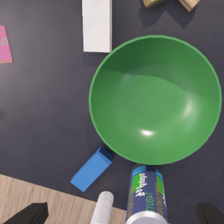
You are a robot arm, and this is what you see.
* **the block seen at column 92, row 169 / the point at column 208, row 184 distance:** 20.4 cm.
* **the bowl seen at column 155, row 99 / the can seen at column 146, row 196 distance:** 14.5 cm.
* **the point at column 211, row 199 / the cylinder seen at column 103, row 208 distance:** 19.3 cm.
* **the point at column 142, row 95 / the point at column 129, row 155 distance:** 9.5 cm.
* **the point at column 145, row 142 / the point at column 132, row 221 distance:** 12.4 cm.
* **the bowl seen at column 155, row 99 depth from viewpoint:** 35.3 cm.
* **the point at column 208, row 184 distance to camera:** 38.2 cm.
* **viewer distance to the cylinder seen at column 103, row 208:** 36.7 cm.
